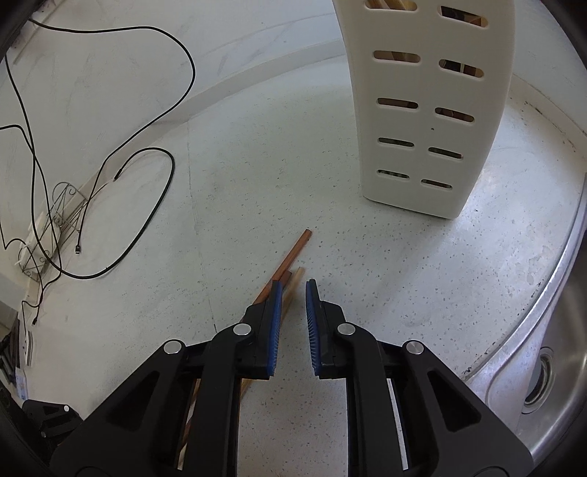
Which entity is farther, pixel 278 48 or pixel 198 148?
pixel 278 48

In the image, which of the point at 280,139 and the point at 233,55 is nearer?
the point at 280,139

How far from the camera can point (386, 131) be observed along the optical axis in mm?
101

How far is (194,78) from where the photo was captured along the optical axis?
0.290 meters

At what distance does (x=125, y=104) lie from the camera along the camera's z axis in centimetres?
27.0

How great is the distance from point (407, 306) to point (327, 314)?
6.0 centimetres

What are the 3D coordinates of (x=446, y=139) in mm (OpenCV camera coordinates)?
(76, -46, 85)

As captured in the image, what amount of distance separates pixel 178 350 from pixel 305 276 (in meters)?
0.095

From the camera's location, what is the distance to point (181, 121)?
1.129 ft

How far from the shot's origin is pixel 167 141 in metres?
0.325

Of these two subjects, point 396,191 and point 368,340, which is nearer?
point 368,340

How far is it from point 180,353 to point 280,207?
0.443ft

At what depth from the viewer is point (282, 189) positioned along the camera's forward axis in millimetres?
188

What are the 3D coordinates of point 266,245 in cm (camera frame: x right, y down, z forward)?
(-1.8, 0.9, 16.4)

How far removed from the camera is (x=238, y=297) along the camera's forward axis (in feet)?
0.485

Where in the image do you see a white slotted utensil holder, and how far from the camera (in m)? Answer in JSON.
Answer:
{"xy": [429, 109], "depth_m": 0.077}

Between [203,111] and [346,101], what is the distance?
0.258 meters

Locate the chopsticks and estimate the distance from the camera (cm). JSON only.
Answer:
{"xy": [293, 249], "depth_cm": 15.5}

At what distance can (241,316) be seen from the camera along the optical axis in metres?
0.140

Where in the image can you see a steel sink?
(550,348)
